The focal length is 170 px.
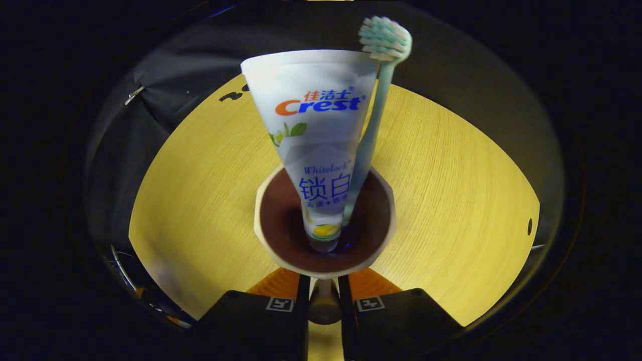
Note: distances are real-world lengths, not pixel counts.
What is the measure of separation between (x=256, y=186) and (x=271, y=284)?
145 mm

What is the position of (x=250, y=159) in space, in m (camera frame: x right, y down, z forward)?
(-0.103, -0.040, 0.212)

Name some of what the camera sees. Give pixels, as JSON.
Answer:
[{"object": "pale green toothbrush", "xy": [385, 37]}, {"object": "white toothpaste tube", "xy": [314, 130]}]

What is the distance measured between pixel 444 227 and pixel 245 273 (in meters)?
0.266

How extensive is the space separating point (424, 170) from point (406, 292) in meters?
0.182

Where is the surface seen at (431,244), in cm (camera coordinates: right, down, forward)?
(13.7, 8.5, 15.4)

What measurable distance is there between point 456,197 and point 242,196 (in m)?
0.299

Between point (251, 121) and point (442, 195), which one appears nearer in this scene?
point (442, 195)

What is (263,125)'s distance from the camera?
0.234 metres

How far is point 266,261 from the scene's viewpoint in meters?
0.163

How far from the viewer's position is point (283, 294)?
71 millimetres

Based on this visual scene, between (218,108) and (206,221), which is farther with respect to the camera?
(218,108)

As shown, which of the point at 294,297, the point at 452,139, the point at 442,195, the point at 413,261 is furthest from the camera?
the point at 452,139

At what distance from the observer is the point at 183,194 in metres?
0.204

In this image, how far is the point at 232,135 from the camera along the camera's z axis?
0.233 meters

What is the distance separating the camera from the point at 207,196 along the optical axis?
198 mm

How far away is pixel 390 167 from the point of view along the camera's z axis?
194mm

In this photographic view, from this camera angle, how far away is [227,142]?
229 millimetres
